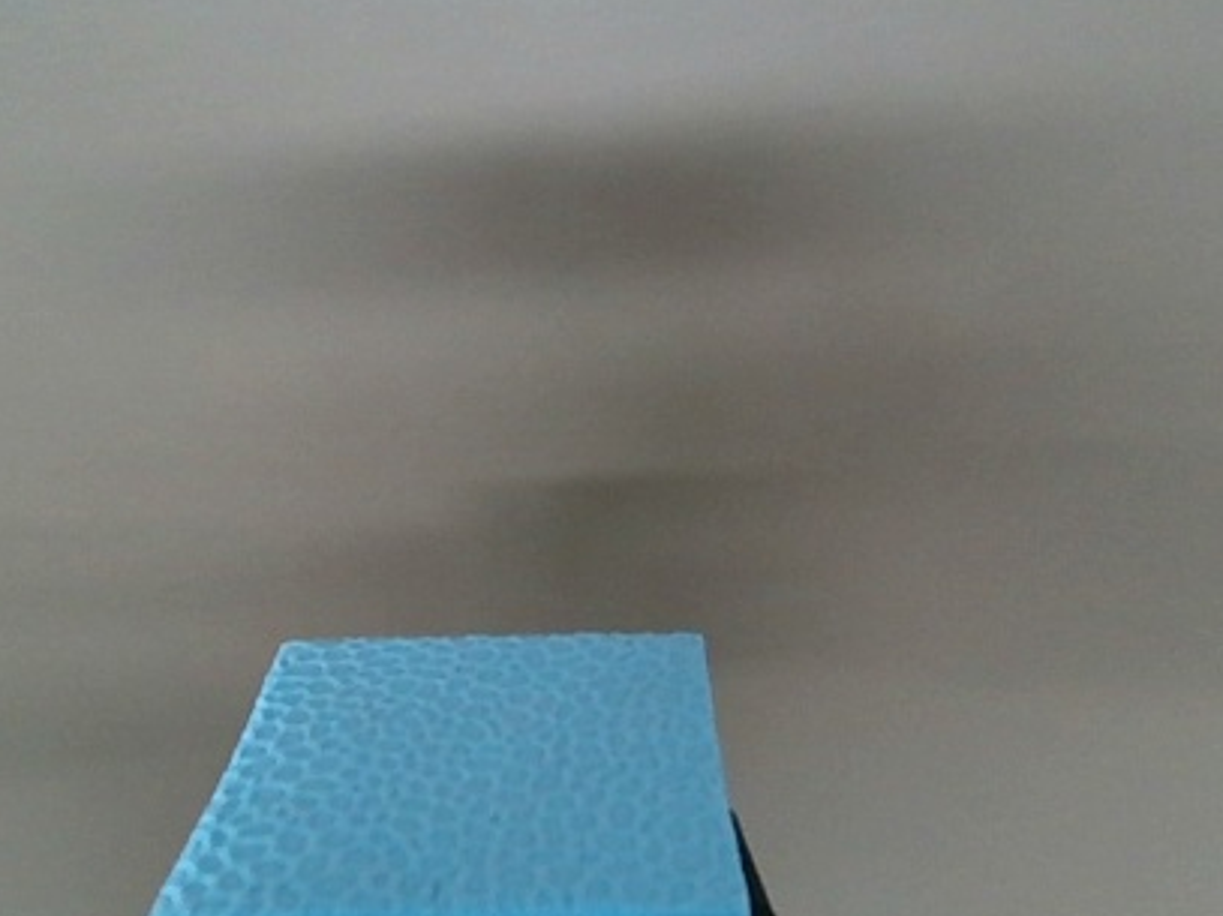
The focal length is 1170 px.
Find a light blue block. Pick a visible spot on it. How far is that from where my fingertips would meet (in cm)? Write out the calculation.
Where the fingertips would meet: pixel (486, 861), depth ≈ 16.4 cm
Light blue block: pixel (452, 905), depth ≈ 11.7 cm
Ahead = object depth − fingertip depth = 11.7 − 16.4 = -4.7 cm
Right of the fingertips ≈ 0.0 cm
Down from the fingertips ≈ -1.3 cm
Distance = √(ahead² + right² + down²) = √((-4.7)² + 0.0² + (-1.3)²) = 4.9 cm
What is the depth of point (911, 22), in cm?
22.5
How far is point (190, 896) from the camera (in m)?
0.12
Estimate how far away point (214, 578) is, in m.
0.28
